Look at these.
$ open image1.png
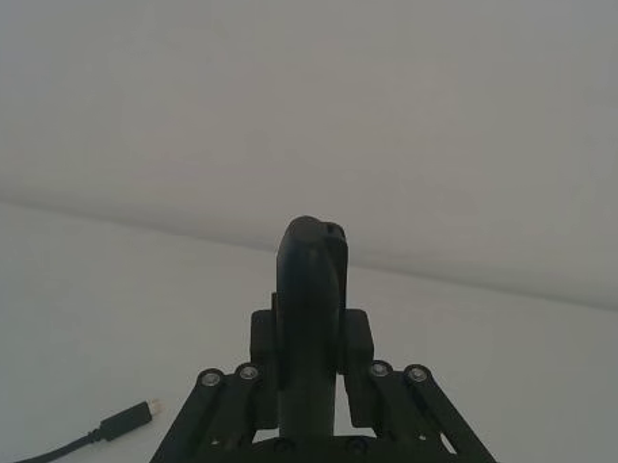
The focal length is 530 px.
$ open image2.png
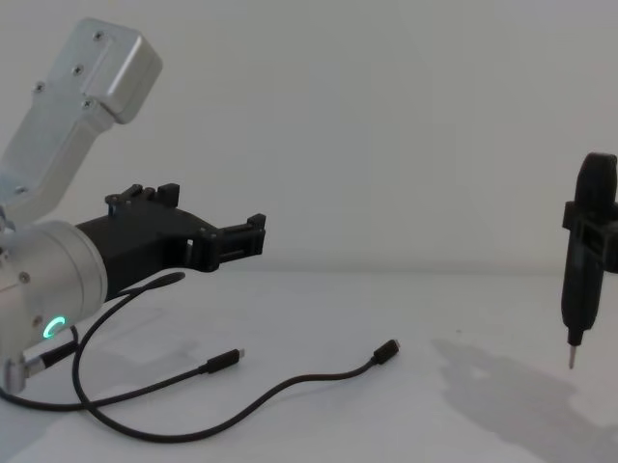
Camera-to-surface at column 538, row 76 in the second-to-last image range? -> It's about 42.3 centimetres away.
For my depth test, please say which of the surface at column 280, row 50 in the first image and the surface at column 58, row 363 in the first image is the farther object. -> The surface at column 280, row 50 in the first image is further away.
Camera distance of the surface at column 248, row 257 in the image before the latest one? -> Depth: 52.0 centimetres.
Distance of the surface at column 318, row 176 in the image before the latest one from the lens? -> Close to 52.0 centimetres.
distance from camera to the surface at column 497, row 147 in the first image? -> It's about 45.7 centimetres away.
